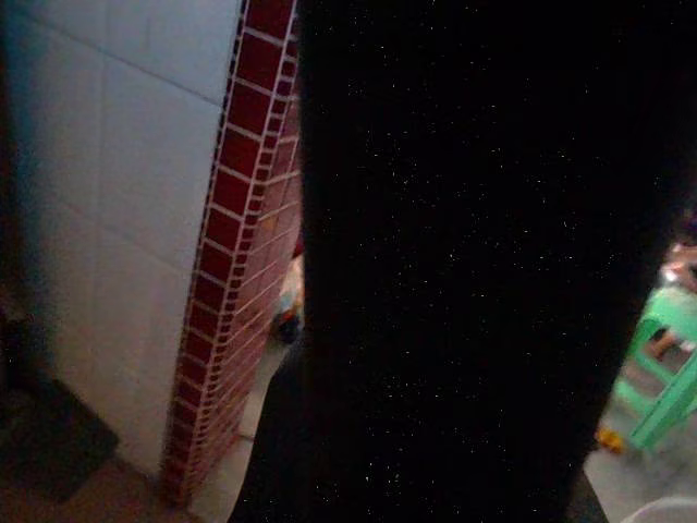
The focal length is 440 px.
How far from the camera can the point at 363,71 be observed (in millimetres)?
61

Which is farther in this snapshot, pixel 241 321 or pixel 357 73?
pixel 241 321

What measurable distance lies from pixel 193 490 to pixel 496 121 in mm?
896

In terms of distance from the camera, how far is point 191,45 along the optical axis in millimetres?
435

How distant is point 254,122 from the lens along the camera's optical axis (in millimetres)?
427

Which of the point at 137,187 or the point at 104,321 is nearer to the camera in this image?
the point at 137,187

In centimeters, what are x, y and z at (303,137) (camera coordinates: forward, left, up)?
(6.5, 0.7, 1.7)

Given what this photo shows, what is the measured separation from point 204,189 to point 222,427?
17.90 inches

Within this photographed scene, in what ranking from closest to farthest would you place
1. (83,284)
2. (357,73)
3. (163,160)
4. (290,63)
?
(357,73) < (290,63) < (163,160) < (83,284)

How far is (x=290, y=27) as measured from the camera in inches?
14.95

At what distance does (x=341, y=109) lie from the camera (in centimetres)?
6.2

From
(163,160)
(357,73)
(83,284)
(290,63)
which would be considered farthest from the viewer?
(83,284)

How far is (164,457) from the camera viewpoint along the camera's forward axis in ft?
2.425

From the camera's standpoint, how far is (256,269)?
0.533m

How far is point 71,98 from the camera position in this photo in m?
0.527

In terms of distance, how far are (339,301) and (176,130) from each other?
0.477 meters

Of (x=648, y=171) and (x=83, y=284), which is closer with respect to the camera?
(x=648, y=171)

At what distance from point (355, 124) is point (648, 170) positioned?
0.136 ft

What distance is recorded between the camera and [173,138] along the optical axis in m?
0.487

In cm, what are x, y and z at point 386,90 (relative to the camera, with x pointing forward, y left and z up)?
(6.2, -0.5, 2.3)

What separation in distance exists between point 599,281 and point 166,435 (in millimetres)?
784

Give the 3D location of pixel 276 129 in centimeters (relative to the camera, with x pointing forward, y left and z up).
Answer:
(42.7, 7.2, 12.1)

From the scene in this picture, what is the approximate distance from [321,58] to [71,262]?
72.2 cm
